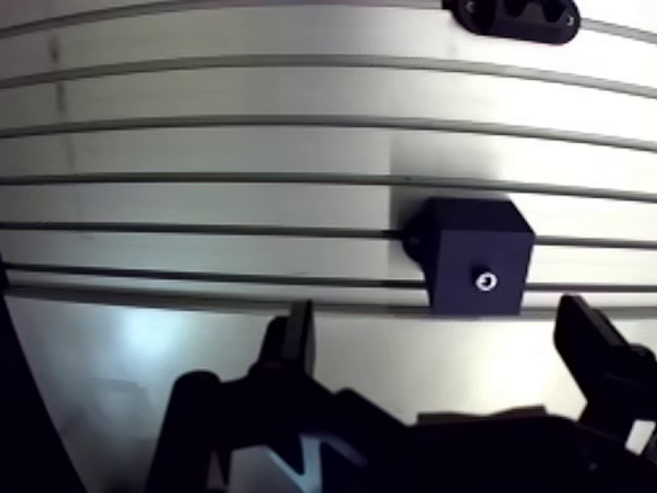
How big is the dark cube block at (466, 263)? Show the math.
Actual size ≈ 9.6 cm
Opposite edges: (465, 315), (468, 199)
Size in pixels = √((468 − 465)² + (315 − 199)²) = 116 px
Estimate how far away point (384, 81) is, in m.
0.384
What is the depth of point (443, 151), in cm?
40.8
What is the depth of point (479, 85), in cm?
38.2
